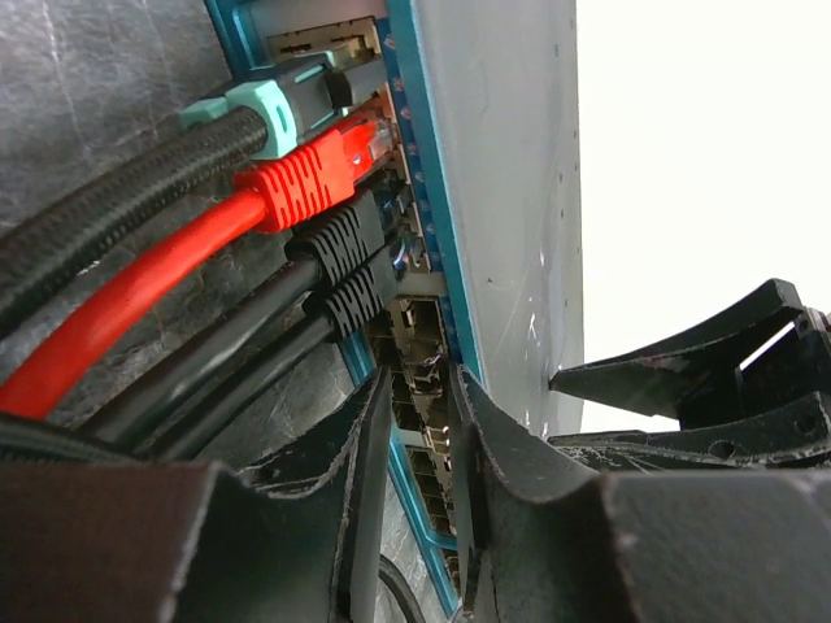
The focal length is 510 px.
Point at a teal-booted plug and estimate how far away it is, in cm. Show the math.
Position in the image: (264, 96)
Endpoints: (248, 83), (282, 154)
Apparent span = sqrt((282 - 248)^2 + (154 - 83)^2) = 79 px
True span: about 1.2 cm
Depth = focal length * true span / apparent span = 510 * 1.2 / 79 = 7.7 cm
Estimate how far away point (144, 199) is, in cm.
6.6
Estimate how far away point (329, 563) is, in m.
0.065
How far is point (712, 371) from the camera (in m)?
0.262
